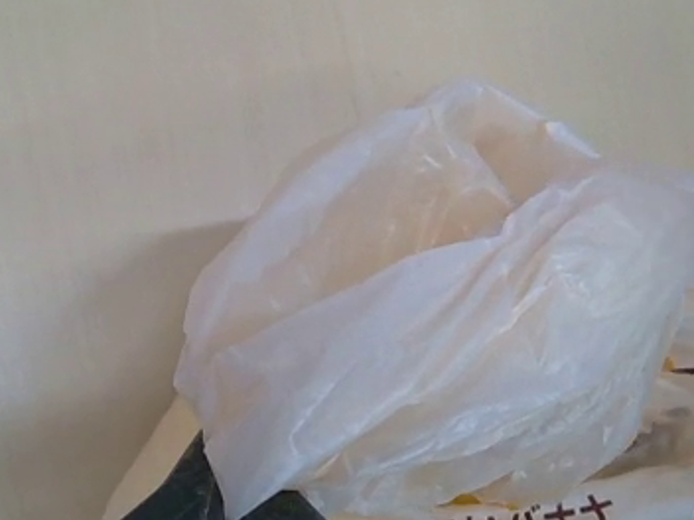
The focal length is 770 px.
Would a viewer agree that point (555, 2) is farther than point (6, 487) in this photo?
Yes

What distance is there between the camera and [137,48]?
0.327m

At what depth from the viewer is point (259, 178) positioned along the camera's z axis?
33.9cm

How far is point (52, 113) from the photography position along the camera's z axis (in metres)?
0.306

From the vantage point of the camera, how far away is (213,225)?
0.326 meters

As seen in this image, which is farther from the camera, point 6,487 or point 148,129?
point 148,129

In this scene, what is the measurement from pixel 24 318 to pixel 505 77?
26.0 centimetres

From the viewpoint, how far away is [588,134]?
421 millimetres

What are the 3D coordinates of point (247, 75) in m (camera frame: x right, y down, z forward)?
(-0.044, -0.080, 0.347)

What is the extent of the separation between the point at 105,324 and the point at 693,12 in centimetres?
37.4

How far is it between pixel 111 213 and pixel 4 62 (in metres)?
0.072

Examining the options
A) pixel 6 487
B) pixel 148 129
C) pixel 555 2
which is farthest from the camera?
pixel 555 2

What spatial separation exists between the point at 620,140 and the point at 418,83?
0.394ft

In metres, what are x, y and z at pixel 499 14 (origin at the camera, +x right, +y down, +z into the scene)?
(0.075, -0.122, 0.412)

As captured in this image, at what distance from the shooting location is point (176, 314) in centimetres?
31.0

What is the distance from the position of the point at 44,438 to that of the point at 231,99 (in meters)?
0.163

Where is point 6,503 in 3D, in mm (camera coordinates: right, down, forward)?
(-126, 90, 268)

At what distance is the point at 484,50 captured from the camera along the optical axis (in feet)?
1.325

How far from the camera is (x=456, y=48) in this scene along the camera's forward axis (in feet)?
1.303

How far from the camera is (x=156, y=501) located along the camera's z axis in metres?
0.097

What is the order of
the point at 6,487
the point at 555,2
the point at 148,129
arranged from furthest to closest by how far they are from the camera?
the point at 555,2
the point at 148,129
the point at 6,487

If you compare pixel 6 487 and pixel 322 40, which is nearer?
pixel 6 487

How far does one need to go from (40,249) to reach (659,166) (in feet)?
1.062
